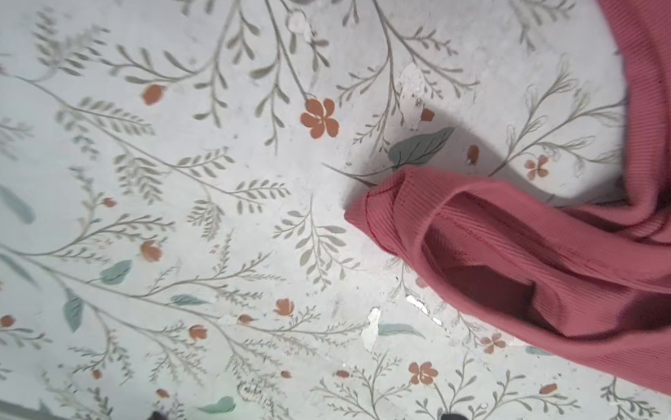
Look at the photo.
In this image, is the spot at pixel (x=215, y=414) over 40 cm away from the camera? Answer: no
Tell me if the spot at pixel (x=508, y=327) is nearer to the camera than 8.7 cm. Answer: no
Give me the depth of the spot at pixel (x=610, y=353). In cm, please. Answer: 22.1
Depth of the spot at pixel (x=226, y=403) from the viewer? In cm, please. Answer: 24.9
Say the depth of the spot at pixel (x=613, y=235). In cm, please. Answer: 19.7
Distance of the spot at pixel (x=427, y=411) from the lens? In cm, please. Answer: 25.3
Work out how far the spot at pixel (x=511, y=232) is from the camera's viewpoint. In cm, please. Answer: 19.4
